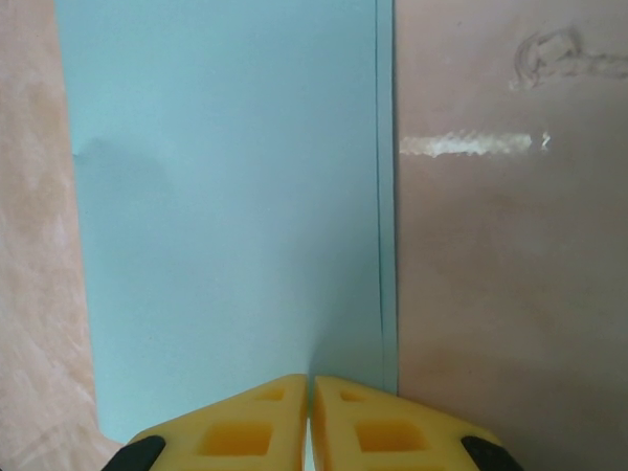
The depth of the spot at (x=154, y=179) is 10.9 cm.
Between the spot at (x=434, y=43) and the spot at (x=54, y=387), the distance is 21.5 cm.
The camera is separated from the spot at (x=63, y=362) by 17.8 cm.
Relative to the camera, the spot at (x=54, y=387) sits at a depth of 19.1 cm.
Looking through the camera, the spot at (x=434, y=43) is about 6.3 cm away.
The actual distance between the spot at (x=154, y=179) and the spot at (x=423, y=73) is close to 7.5 cm.
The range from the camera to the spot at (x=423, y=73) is 6.5 cm.
